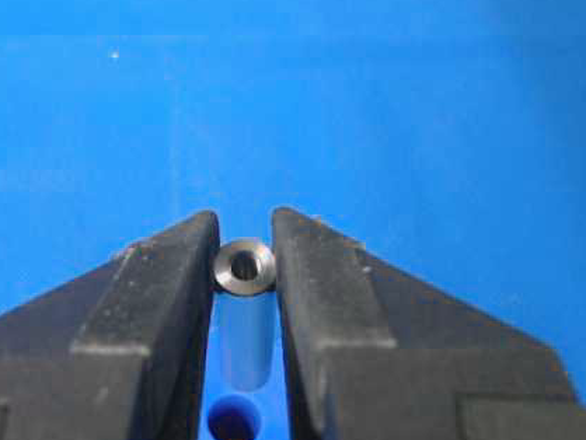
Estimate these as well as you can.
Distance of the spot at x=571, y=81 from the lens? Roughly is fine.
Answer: about 36cm
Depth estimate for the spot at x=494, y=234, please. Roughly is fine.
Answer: about 32cm
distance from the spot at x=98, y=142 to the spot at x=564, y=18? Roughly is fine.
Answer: about 20cm
